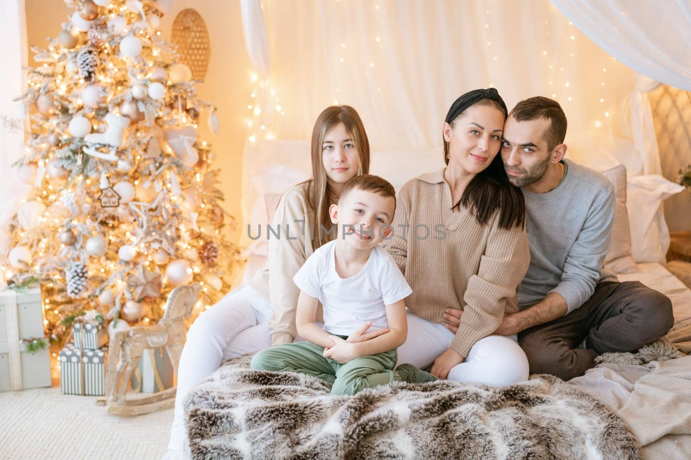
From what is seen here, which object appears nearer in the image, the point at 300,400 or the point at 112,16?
the point at 300,400

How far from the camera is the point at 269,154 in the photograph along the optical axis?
9.41ft

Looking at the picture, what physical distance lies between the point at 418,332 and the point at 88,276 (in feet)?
4.83

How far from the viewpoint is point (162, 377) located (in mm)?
2471

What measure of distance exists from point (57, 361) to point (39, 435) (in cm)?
74

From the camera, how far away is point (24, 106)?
2.46 meters

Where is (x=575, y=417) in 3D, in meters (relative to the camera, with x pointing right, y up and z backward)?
(0.52, -0.43, -1.33)

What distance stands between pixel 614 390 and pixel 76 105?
226 cm

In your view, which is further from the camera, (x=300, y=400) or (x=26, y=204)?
(x=26, y=204)

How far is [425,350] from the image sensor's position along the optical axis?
5.78ft

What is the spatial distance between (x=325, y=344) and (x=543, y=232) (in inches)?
34.1

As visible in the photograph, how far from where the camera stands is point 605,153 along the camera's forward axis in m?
2.69

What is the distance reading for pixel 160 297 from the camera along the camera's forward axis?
261 cm

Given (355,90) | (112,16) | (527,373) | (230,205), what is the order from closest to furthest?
(527,373)
(112,16)
(355,90)
(230,205)

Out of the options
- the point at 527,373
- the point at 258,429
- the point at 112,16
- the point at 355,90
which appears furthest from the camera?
the point at 355,90

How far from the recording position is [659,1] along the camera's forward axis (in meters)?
1.76

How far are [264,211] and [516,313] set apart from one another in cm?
127

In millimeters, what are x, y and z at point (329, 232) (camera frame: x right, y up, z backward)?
(-53, -8, -1920)

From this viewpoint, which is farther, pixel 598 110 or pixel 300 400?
pixel 598 110

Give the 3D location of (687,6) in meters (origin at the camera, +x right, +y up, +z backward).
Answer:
(0.98, 0.64, -1.70)

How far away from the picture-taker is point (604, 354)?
5.96 ft

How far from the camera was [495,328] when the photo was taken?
5.59ft

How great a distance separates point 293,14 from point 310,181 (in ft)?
4.57
